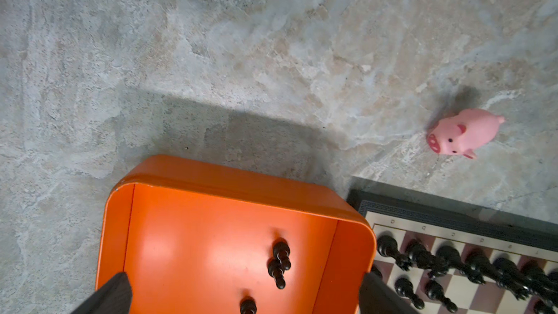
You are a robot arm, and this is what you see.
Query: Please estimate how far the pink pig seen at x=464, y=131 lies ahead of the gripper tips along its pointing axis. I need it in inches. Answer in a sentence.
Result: Along the gripper's pointing direction, the pink pig seen at x=464, y=131 lies ahead of the fingertips by 4.4 in.
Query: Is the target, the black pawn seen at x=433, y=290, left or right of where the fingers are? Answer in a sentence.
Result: Relative to my fingers, the black pawn seen at x=433, y=290 is on my right.
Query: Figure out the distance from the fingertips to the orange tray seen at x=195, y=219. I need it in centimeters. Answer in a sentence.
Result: The gap from the gripper tips to the orange tray seen at x=195, y=219 is around 12.6 cm.
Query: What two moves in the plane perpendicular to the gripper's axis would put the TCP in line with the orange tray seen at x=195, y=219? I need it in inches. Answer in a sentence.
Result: Aligning the claw with the orange tray seen at x=195, y=219 in the tool frame takes 1.6 in to the left and 2.4 in down.
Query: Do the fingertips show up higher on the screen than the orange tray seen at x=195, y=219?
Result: No.
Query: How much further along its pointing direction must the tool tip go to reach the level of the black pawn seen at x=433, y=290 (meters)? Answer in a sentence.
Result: To be level with the black pawn seen at x=433, y=290, the gripper must still advance 0.081 m.
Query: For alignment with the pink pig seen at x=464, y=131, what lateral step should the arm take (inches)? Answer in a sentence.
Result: The lateral move that lines the hand up with the pink pig seen at x=464, y=131 is 7.0 in to the right.
